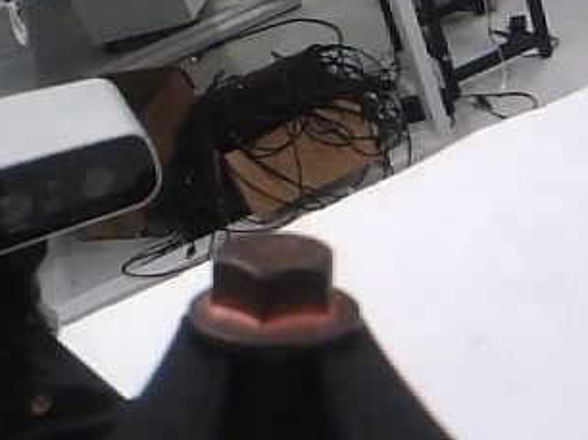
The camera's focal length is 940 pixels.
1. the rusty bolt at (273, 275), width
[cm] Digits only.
1.3
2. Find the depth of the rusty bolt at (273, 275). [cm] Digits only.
10.3
